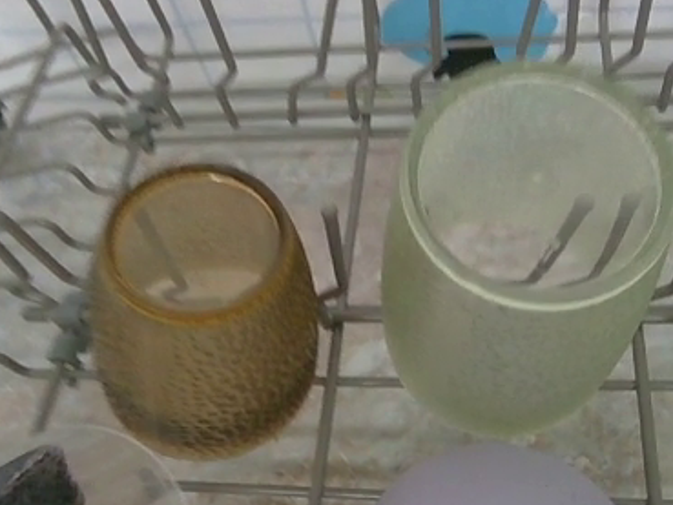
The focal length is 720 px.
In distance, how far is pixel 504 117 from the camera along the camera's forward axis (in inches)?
5.89

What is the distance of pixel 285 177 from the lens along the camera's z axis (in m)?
0.363

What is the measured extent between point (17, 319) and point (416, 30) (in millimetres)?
241

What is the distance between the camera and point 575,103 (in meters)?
0.148

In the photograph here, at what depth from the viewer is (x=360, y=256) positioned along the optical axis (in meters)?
0.329

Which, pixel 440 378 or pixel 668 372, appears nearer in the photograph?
pixel 440 378

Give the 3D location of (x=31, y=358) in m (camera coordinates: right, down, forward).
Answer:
(-0.136, 0.047, 0.336)

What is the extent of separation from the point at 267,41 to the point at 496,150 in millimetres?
269

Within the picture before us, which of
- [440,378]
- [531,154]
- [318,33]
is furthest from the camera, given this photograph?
[318,33]

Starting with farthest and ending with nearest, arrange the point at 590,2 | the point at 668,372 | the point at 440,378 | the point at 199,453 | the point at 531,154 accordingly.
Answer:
the point at 590,2
the point at 668,372
the point at 199,453
the point at 440,378
the point at 531,154

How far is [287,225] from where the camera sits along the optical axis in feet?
0.637

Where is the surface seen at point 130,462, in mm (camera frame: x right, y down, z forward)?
(-66, 67, 239)

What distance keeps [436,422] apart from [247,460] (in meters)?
0.076

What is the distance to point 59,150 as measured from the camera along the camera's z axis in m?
0.402

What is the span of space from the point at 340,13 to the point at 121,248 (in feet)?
0.728

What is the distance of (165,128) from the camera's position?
38.1 centimetres

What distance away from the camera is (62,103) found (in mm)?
413

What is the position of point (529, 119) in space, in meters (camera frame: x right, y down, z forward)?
(0.041, -0.029, 0.149)

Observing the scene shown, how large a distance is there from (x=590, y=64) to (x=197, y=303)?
0.856 feet

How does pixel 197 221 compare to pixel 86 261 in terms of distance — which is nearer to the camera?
pixel 197 221

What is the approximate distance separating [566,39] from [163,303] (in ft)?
0.855

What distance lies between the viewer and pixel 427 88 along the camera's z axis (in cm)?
38.0

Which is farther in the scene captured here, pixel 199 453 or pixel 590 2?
pixel 590 2
